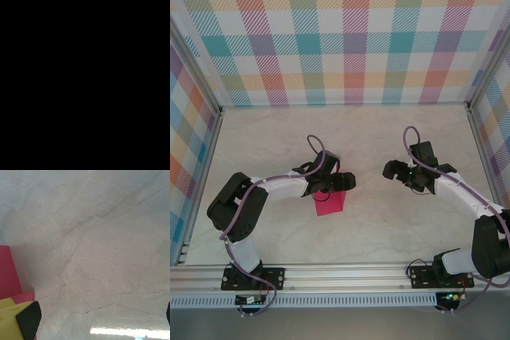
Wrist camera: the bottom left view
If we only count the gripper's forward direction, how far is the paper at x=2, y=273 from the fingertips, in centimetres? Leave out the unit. 14.0
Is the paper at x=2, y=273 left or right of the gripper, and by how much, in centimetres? 18.0 to the left
